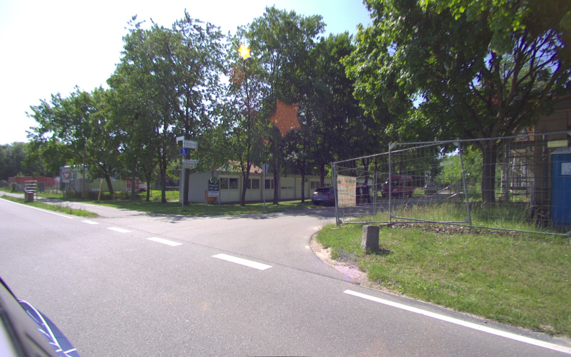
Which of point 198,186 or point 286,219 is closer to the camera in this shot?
point 286,219

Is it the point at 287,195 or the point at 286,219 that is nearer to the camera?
the point at 286,219

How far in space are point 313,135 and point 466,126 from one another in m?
11.5

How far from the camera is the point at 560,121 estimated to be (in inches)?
555

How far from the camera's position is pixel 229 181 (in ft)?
92.3

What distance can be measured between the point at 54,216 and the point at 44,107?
25.7 metres

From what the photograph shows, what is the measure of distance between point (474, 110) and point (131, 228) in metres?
12.8

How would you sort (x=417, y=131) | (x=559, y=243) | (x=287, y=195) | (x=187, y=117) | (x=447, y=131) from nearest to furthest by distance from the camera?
(x=559, y=243) → (x=447, y=131) → (x=417, y=131) → (x=187, y=117) → (x=287, y=195)

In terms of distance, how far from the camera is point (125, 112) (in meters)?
22.9

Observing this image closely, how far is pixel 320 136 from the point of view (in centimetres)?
2462

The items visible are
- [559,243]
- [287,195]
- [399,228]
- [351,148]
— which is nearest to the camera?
[559,243]

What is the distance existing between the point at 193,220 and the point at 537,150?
16.7 meters

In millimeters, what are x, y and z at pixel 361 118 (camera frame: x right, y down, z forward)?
(7130, -5103, 26454)

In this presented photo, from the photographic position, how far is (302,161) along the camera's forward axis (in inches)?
866

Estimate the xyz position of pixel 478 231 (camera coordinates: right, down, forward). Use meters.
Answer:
(4.05, 1.06, 6.08)

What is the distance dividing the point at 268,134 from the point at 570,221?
13.9m

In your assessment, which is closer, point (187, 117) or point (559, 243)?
point (559, 243)

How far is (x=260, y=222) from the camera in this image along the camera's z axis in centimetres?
1161

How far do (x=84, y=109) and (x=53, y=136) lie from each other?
527cm

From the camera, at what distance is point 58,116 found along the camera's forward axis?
3153 centimetres

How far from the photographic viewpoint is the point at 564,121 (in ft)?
46.0

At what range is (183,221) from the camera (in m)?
11.9

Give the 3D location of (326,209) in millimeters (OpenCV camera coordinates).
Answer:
(2789, 1936, 18279)
